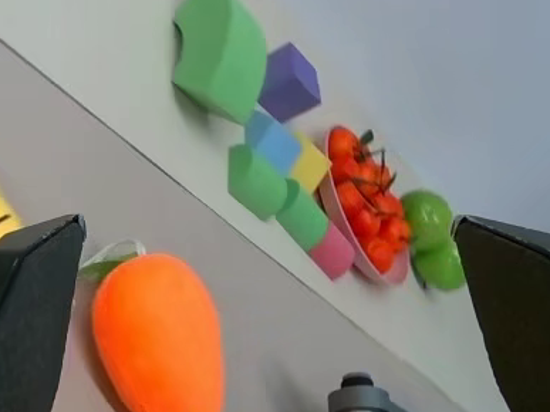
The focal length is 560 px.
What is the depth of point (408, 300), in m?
0.658
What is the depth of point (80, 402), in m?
0.248
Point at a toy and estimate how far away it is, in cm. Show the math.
Location: (158, 340)
Opposite edges: (110, 377), (219, 333)
Apparent size = sqrt((219 - 110)**2 + (377 - 333)**2) = 118 px
Real size ~ 5.9 cm
Depth = focal length * real size / apparent size = 560 * 5.9 / 118 = 28.0 cm
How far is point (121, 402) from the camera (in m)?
0.267
